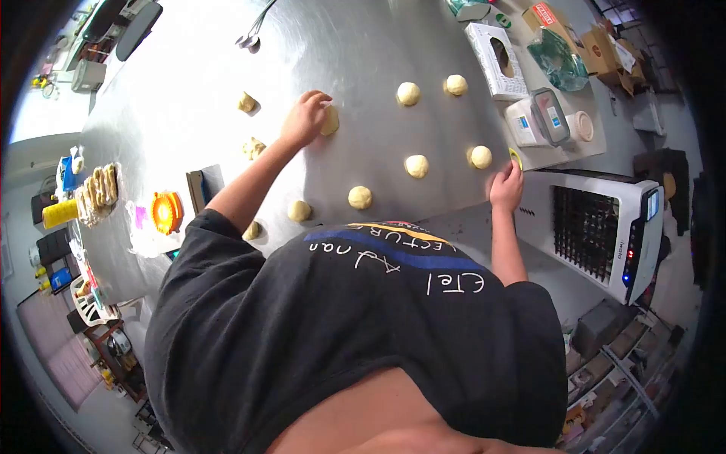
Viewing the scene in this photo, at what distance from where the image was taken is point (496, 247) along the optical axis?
40.5 centimetres

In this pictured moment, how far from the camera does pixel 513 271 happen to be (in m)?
0.343

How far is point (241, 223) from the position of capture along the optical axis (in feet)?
1.135

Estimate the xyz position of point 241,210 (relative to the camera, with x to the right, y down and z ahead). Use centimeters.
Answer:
(-18.0, -3.4, 33.3)

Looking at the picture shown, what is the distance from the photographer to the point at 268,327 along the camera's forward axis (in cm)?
13.8

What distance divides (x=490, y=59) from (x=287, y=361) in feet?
2.161

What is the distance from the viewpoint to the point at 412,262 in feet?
0.706

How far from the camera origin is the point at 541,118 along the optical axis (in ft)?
1.048

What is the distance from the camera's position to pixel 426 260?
0.220 meters

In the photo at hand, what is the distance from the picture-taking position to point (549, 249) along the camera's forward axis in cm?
92.0

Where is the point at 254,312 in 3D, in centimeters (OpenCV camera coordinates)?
(-7.1, 5.7, 14.5)

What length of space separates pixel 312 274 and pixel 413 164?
1.105 feet

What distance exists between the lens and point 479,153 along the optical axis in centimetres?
41.2

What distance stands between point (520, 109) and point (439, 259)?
0.449 m

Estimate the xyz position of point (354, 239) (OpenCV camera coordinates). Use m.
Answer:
(-0.001, 0.007, 0.206)

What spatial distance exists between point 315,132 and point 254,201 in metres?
0.161

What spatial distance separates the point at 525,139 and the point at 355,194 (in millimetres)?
439
